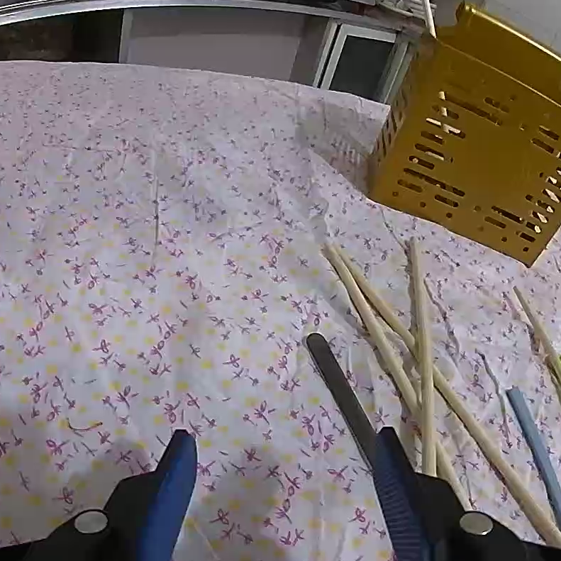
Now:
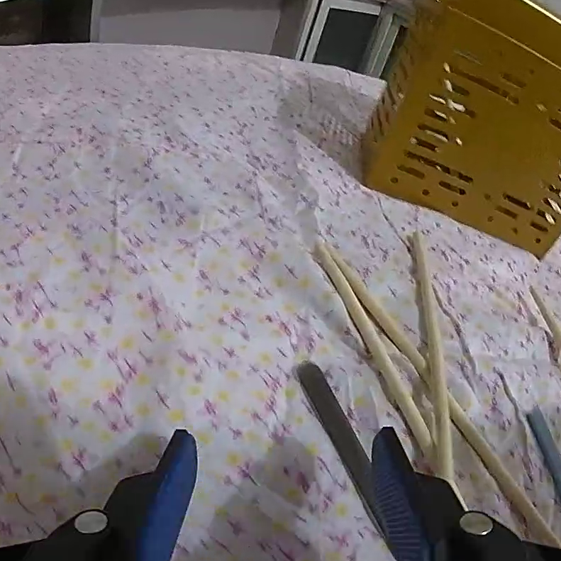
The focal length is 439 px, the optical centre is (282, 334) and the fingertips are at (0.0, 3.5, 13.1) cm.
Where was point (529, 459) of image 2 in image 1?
[507, 428]
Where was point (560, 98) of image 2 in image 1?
[541, 120]
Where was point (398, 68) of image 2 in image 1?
[400, 96]
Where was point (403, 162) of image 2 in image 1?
[403, 178]
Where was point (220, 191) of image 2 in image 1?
[245, 197]
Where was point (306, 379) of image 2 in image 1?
[313, 347]
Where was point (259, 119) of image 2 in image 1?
[278, 139]
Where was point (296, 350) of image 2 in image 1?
[306, 323]
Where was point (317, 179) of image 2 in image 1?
[327, 191]
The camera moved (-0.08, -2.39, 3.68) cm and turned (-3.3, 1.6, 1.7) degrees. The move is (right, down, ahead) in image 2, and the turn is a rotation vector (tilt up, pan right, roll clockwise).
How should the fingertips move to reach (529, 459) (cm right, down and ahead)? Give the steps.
Match in image 1: (507, 428)
Lens distortion: too large to triangulate
Depth ≈ 17.5 cm
Right of the camera ≈ 11.5 cm
Down from the camera ≈ 5.9 cm
From the fingertips = (right, down, depth) - fingertips = (11.5, 5.9, 17.5) - (0.0, 3.5, 13.1) = (11.5, 2.4, 4.4) cm
Between the fingers? no
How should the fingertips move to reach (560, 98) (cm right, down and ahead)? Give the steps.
Match in image 1: (541, 120)
Lens distortion: too large to triangulate
Depth ≈ 19.3 cm
Right of the camera ≈ 16.5 cm
Down from the camera ≈ -14.0 cm
From the fingertips = (right, down, depth) - fingertips = (16.5, -14.0, 19.3) - (0.0, 3.5, 13.1) = (16.5, -17.5, 6.2) cm
Between the fingers? no
